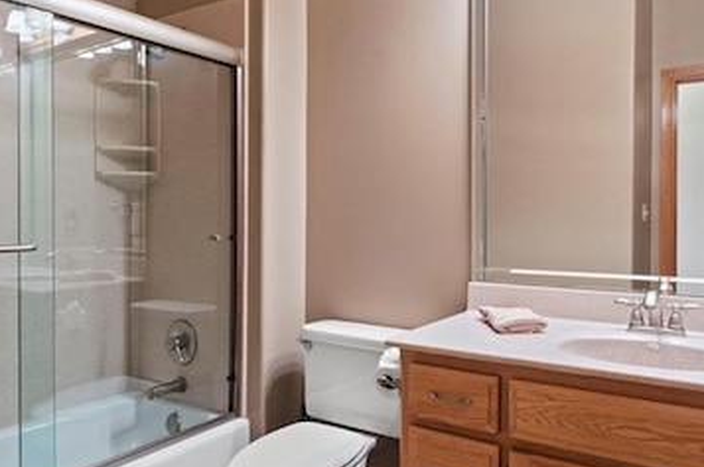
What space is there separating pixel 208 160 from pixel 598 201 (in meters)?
1.57

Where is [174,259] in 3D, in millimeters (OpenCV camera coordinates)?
(-762, 107, 2515)

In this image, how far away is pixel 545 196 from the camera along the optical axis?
1845 mm

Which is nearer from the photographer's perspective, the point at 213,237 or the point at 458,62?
the point at 458,62

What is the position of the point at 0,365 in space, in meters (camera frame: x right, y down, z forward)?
(-1.30, 0.49, 2.24)

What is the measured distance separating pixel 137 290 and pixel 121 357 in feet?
0.97

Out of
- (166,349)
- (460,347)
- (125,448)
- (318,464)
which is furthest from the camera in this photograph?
(166,349)

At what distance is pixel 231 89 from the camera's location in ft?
7.67

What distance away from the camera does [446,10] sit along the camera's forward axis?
1986 mm

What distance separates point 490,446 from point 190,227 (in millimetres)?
1597

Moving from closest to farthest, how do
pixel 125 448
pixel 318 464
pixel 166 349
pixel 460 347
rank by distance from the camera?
pixel 460 347 < pixel 318 464 < pixel 125 448 < pixel 166 349

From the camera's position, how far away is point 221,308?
7.88ft

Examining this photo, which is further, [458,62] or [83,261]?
[83,261]

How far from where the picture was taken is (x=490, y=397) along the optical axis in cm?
135

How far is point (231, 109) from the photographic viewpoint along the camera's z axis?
2341 mm

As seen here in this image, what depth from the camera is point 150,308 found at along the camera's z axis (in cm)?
257

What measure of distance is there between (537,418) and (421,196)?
3.33 feet

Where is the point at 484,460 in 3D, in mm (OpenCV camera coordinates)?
(334, 562, 1367)

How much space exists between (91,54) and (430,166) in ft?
4.41

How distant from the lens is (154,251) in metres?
2.56

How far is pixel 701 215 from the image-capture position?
1.54m

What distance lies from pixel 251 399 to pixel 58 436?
670mm
